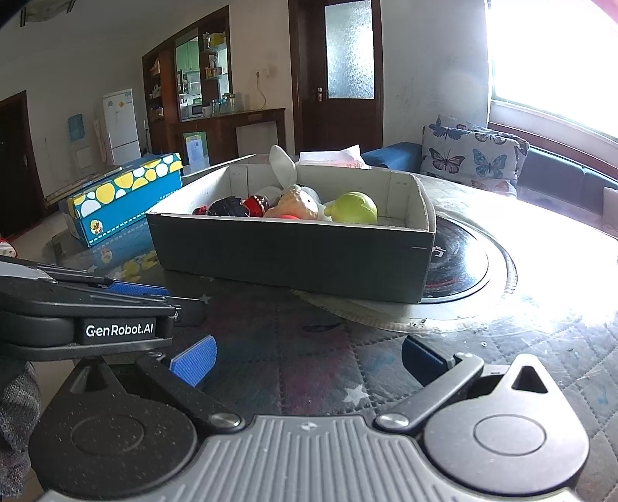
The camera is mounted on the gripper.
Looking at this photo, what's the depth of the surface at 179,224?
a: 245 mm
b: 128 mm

a

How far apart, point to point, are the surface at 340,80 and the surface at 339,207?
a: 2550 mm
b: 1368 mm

a

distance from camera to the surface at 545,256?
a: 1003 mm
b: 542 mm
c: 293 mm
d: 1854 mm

c

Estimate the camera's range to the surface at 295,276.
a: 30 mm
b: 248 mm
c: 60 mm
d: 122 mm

b

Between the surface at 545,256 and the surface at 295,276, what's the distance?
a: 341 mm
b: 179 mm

a

